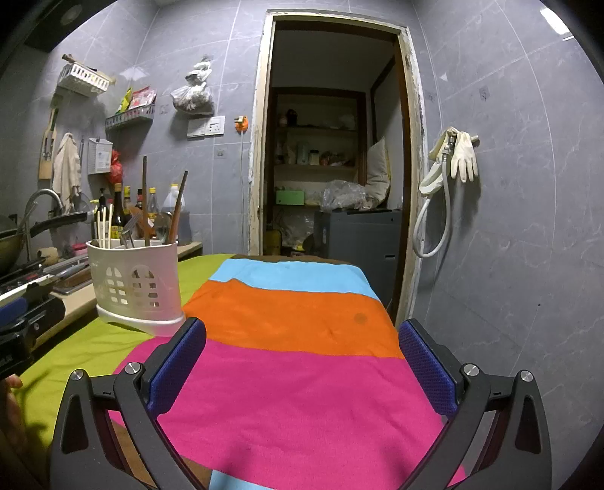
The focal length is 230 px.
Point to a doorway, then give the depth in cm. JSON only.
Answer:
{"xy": [332, 169], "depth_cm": 212.0}

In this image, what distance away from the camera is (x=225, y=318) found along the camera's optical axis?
13.21 inches

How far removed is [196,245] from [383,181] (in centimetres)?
138.2

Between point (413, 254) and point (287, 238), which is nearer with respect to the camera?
point (413, 254)

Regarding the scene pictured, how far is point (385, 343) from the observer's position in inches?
11.01

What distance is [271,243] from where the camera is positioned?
6.312 feet

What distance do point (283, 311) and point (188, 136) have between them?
877 mm

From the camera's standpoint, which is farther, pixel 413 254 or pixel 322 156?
pixel 322 156

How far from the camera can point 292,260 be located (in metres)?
0.640

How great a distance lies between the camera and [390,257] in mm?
1358

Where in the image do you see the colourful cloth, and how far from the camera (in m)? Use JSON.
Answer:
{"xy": [295, 313], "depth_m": 0.369}

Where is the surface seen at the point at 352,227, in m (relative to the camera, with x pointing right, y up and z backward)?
(0.297, 0.136, -1.294)

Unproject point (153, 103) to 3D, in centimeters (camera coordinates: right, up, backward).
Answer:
(-70.2, 71.3, -77.6)

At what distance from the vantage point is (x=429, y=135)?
83.8 centimetres

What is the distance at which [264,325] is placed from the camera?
32.4 centimetres

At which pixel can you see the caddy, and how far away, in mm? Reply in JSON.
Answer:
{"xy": [136, 288], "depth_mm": 255}

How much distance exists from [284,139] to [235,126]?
52.75 inches

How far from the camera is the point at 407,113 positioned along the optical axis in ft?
2.916

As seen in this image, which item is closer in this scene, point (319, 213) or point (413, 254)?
point (413, 254)

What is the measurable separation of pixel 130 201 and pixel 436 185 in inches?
52.76
